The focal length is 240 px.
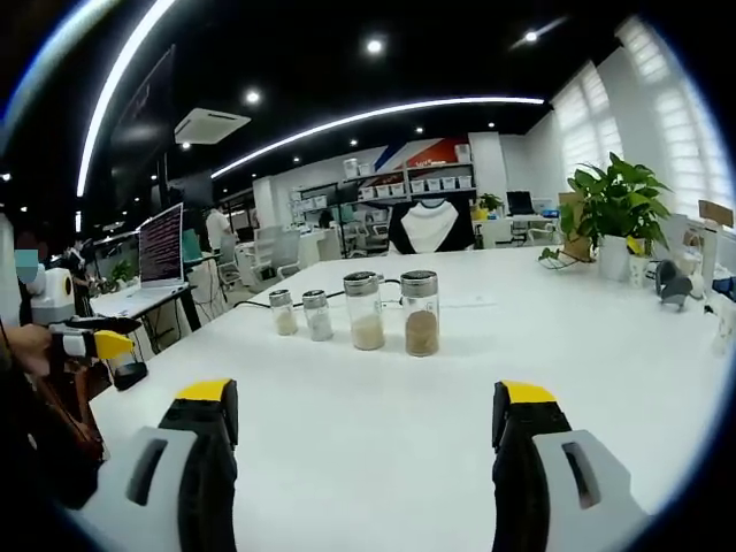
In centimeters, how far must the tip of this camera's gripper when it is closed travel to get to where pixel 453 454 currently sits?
14.5

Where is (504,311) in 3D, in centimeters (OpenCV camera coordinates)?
(28.7, 7.3, 43.5)

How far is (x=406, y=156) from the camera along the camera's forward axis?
504.5 centimetres

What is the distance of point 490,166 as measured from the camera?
427.0 centimetres

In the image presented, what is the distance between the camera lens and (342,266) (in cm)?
109.1

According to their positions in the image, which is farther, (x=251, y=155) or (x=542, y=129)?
(x=251, y=155)

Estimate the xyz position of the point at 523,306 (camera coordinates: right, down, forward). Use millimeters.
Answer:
(340, 66, 434)

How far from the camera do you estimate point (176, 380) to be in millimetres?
319

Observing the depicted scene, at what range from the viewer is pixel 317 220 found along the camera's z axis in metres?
5.682

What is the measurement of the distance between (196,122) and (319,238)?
268.3cm

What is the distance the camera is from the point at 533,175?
3.941 metres

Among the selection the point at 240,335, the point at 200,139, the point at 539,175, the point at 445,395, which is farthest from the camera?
the point at 539,175

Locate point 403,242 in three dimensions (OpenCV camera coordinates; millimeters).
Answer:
(205, -180, 1278)

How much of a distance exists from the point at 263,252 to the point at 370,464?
328.9 cm

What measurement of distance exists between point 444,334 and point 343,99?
12.769ft

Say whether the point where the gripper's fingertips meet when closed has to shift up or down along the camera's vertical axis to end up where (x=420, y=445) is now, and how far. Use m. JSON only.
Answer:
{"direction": "down", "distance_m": 0.114}

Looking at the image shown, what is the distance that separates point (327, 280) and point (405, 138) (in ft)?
17.377

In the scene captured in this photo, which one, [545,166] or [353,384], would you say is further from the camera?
[545,166]

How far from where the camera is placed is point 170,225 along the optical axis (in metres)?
0.560

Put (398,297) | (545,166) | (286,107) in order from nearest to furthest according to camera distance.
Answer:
1. (398,297)
2. (286,107)
3. (545,166)

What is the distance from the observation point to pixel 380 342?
0.396m

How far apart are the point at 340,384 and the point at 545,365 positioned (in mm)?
294

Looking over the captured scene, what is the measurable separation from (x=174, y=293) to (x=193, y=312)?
0.254 meters

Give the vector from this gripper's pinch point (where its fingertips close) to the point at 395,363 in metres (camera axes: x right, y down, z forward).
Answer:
(0.034, 0.077, 0.216)

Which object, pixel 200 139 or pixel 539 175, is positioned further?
pixel 539 175

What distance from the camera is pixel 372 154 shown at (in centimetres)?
531.8

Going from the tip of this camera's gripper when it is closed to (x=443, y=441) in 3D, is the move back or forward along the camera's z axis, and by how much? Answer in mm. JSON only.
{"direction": "forward", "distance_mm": 65}
